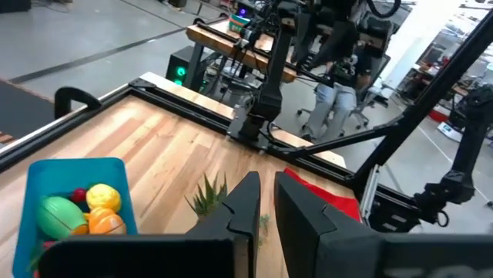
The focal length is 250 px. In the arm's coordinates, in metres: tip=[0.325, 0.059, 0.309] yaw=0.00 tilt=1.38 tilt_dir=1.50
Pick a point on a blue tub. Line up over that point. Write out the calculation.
Blue tub: at (57, 176)
Going straight down, the gripper lands: below the image
Gap right in the image ≈ -0.229 m
Gap up in the image ≈ 0.221 m
Image right, in the arm's axes = (cos(yaw), sin(yaw)) = (cos(0.00), sin(0.00)) = (1.000, 0.000)
Image up, in the arm's axes = (-sin(yaw), cos(yaw)) = (0.000, 1.000)
Move = gap right × image right + gap up × image up = -0.229 × (1.000, 0.000) + 0.221 × (0.000, 1.000) = (-0.229, 0.221) m
Goal = tip + move = (0.325, 0.059) + (-0.229, 0.221) = (0.096, 0.280) m
Distance to move = √((-0.229)² + 0.221²) = 0.318 m
Already lined up (within 0.02 m)? 0.318 ≥ 0.02, so no
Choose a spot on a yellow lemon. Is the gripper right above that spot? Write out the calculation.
Yellow lemon: at (103, 197)
Going straight down, the gripper lands: below the image
Gap right in the image ≈ -0.147 m
Gap up in the image ≈ 0.198 m
Image right, in the arm's axes = (cos(yaw), sin(yaw)) = (cos(0.00), sin(0.00)) = (1.000, 0.000)
Image up, in the arm's axes = (-sin(yaw), cos(yaw)) = (0.000, 1.000)
Move = gap right × image right + gap up × image up = -0.147 × (1.000, 0.000) + 0.198 × (0.000, 1.000) = (-0.147, 0.198) m
Goal = tip + move = (0.325, 0.059) + (-0.147, 0.198) = (0.178, 0.257) m
Distance to move = √((-0.147)² + 0.198²) = 0.247 m
Lined up (within 0.02 m)? 0.247 ≥ 0.02, so no
